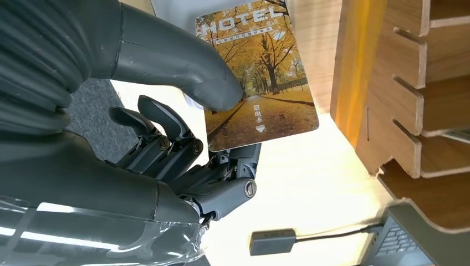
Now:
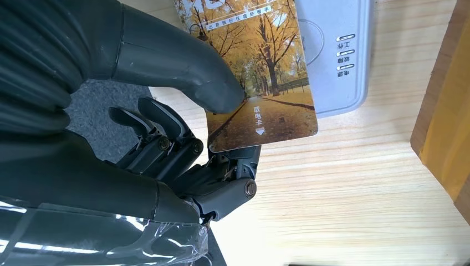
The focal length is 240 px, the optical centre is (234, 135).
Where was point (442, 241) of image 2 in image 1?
[366, 191]
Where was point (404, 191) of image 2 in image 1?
[333, 154]
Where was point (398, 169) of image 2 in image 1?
[325, 137]
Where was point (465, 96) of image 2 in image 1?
[352, 73]
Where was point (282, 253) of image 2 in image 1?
[245, 224]
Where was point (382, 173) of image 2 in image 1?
[314, 141]
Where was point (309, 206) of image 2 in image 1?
[262, 178]
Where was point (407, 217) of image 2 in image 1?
[338, 175]
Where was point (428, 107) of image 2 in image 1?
[336, 84]
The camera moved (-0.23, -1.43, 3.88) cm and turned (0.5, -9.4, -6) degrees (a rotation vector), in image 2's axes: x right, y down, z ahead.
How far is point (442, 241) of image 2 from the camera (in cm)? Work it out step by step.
In image 1: (366, 191)
Lens distortion: small
Without the rotation = (366, 191) rotated by (-0.5, 9.4, 6) degrees = (415, 217)
Disparity in x = 415 - 442 = -27 px
Pixels from centre = 415 - 234 = 181 px
Depth = (focal length · move right - pixels from centre · move ahead) / disparity = (240 · (-0.23) - 181 · 3.88) / (-27) = (-55.2 - 702.28) / (-27) = -757.48 / (-27) = 28.1 cm
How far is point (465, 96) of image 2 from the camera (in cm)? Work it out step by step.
In image 1: (352, 73)
Lens distortion: small
Without the rotation = (352, 73) rotated by (-0.5, 9.4, 6) degrees = (412, 85)
Disparity in x = 412 - 465 = -53 px
Pixels from centre = 412 - 234 = 178 px
Depth = (focal length · move right - pixels from centre · move ahead) / disparity = (240 · (-0.23) - 178 · 3.88) / (-53) = (-55.2 - 690.64) / (-53) = -745.84 / (-53) = 14.1 cm
